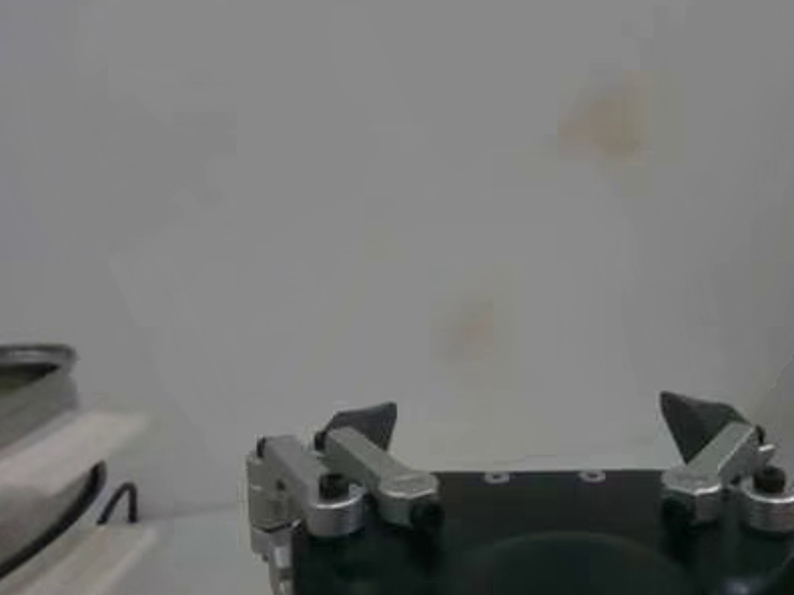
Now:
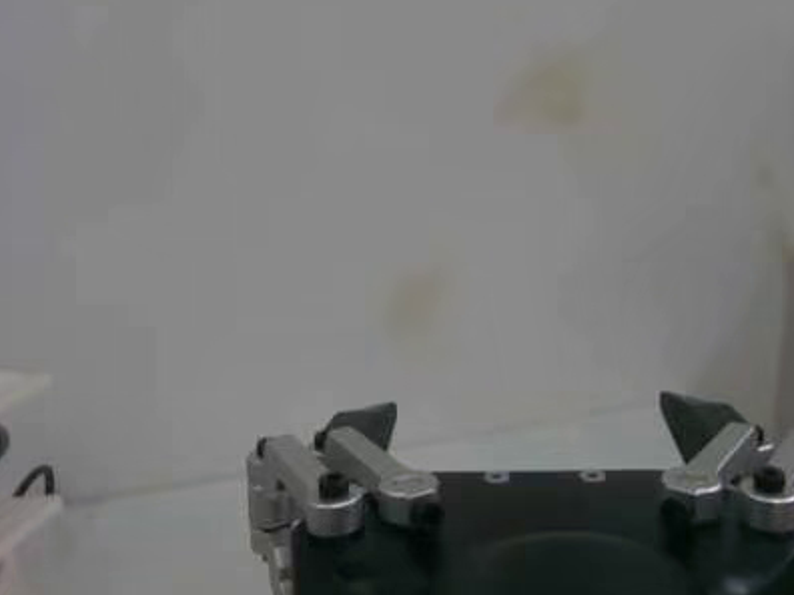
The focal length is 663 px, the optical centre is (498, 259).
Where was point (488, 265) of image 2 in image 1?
[545, 295]
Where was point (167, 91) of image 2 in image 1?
[241, 130]
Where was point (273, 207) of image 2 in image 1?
[339, 240]
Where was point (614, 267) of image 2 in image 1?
[671, 297]
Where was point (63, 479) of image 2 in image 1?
[144, 495]
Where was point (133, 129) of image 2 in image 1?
[209, 167]
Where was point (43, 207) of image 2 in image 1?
[127, 241]
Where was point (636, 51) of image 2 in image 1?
[694, 82]
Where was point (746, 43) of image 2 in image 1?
out of view
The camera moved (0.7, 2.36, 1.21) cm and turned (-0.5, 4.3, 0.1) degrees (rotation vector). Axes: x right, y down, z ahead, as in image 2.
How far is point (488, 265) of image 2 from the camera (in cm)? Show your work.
Same point in image 1: (545, 295)
Lens distortion: small
With the camera's turn undone = (545, 295) rotated by (0.5, -4.3, -0.1) degrees = (495, 289)
Disparity in y = 289 - 265 = 24 px
Pixels from centre = 289 - 259 = 30 px
Depth = (focal length × move down - pixels from centre × move ahead) / disparity = (663 × 2.36 - 30 × 1.21) / 24 = (1564.68 - 36.3) / 24 = 1528.38 / 24 = 63.7 cm
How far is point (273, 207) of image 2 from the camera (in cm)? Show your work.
Same point in image 1: (339, 240)
Lens distortion: small
With the camera's turn undone = (339, 240) rotated by (0.5, -4.3, -0.1) degrees = (285, 234)
Disparity in y = 234 - 207 = 27 px
Pixels from centre = 234 - 259 = -25 px
Depth = (focal length × move down - pixels from centre × move ahead) / disparity = (663 × 2.36 - (-25) × 1.21) / 27 = (1564.68 - (-30.25)) / 27 = 1594.93 / 27 = 59.1 cm
